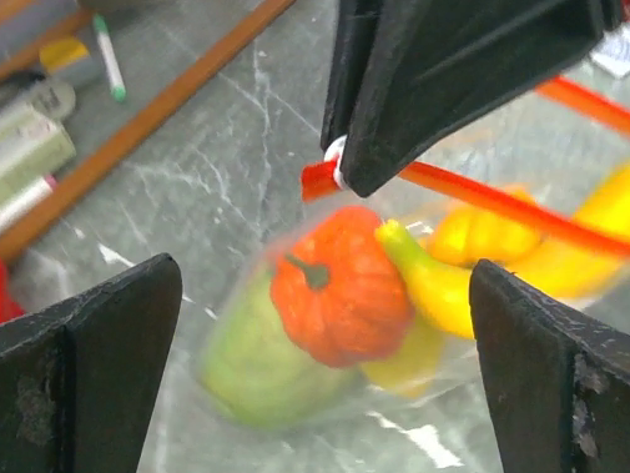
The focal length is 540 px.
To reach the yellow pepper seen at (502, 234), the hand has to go right.
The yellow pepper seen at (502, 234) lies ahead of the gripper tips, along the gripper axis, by 70 millimeters.
